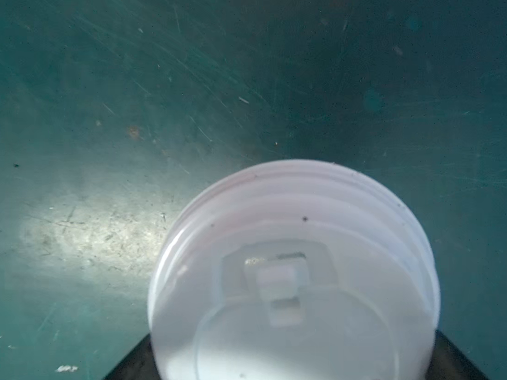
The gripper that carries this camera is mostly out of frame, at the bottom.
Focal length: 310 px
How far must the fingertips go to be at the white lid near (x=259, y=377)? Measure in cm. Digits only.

1.0

